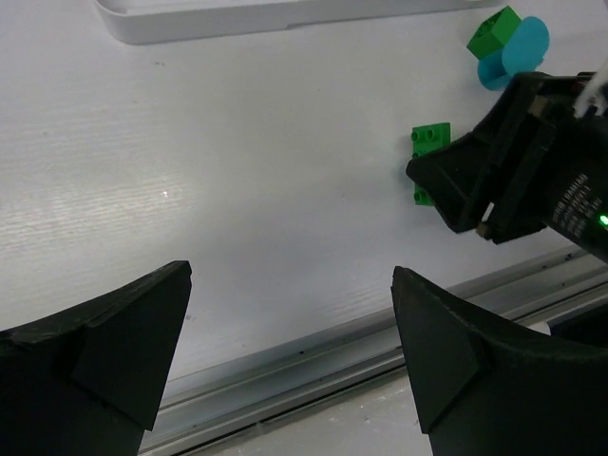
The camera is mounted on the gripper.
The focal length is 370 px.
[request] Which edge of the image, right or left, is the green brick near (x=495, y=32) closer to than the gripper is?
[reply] right
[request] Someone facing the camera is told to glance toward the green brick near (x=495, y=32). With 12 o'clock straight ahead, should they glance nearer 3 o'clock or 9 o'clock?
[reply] 9 o'clock
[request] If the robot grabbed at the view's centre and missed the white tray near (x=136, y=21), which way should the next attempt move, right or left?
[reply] left
